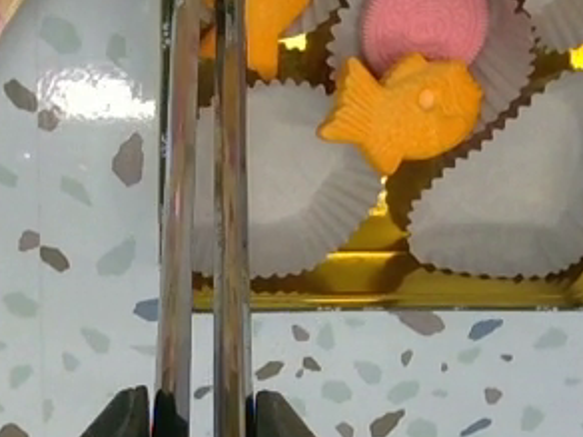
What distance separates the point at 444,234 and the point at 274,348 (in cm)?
9.5

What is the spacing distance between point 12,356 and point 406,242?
0.567ft

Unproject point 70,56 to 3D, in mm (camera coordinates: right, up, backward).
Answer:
(-79, 57, -282)

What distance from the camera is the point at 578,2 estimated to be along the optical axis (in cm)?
28.3

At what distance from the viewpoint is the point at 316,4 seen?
0.266 metres

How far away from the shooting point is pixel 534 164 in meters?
0.298

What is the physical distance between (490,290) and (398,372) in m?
0.074

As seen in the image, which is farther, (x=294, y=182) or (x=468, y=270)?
(x=468, y=270)

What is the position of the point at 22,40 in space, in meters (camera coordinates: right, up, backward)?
(-0.095, 0.062, -0.277)

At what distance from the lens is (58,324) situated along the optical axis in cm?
32.5

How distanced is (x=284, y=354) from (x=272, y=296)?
56 mm

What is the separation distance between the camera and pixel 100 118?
0.960 feet

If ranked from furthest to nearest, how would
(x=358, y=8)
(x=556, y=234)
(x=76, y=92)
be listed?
1. (x=556, y=234)
2. (x=76, y=92)
3. (x=358, y=8)

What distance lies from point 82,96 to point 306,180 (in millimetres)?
87

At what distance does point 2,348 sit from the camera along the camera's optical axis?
325mm

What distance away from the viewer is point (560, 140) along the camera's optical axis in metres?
0.296

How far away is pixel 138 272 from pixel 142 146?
54 mm

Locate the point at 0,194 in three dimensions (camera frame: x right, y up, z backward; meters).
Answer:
(-0.112, 0.010, -0.297)

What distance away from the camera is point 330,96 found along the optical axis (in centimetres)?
27.5

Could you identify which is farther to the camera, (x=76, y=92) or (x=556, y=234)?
(x=556, y=234)

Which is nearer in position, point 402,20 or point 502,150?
point 402,20

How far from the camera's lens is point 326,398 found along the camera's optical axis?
0.365 metres

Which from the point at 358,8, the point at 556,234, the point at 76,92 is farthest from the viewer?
the point at 556,234
